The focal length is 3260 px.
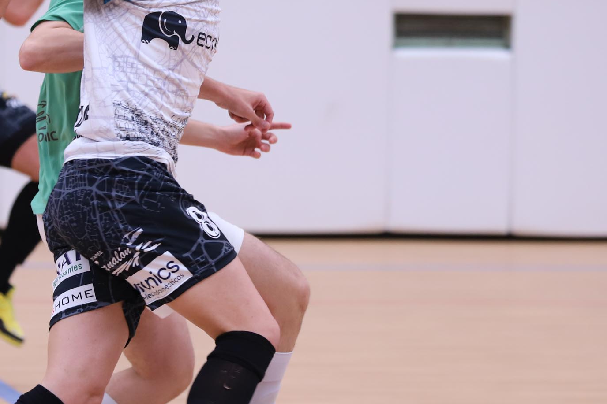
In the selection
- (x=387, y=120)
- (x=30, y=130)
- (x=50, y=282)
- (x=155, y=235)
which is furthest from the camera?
(x=387, y=120)

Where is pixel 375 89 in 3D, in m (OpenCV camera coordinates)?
(0.41, -0.65, 18.80)

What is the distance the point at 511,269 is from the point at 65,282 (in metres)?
10.6

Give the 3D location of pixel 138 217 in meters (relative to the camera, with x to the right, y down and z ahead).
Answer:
(-0.33, 0.03, 6.48)

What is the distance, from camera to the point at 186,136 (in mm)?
7458

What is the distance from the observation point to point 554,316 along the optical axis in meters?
14.6

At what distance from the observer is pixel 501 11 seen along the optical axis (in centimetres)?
1893

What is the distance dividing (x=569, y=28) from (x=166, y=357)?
11775 millimetres

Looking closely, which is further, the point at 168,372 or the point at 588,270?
the point at 588,270

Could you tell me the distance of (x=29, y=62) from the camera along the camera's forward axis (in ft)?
22.2

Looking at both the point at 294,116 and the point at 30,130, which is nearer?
the point at 30,130

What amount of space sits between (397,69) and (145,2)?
12297 mm

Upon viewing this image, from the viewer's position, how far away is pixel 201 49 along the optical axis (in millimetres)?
6665

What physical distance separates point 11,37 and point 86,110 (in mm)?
11160

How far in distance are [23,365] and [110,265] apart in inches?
221

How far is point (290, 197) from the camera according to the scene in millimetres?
18861

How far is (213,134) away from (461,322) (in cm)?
693

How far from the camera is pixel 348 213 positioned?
19.0 m

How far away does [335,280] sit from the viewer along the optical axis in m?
16.3

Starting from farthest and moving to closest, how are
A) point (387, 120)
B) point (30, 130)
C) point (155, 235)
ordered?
point (387, 120) → point (30, 130) → point (155, 235)

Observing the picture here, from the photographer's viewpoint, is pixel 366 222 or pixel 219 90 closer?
pixel 219 90

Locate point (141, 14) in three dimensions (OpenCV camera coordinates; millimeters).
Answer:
(-327, -379, 6572)

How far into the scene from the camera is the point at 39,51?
672 cm
